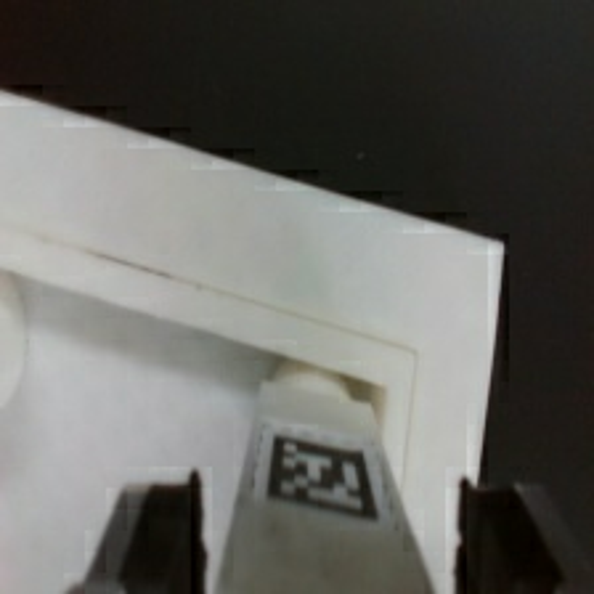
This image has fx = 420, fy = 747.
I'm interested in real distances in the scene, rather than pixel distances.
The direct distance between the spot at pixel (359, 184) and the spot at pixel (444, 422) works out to 52 mm.
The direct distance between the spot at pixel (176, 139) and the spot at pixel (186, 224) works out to 33 mm.
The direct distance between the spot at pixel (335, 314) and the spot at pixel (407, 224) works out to 24 mm.
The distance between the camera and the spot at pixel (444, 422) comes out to 119 mm.
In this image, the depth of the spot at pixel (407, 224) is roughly 116 mm.
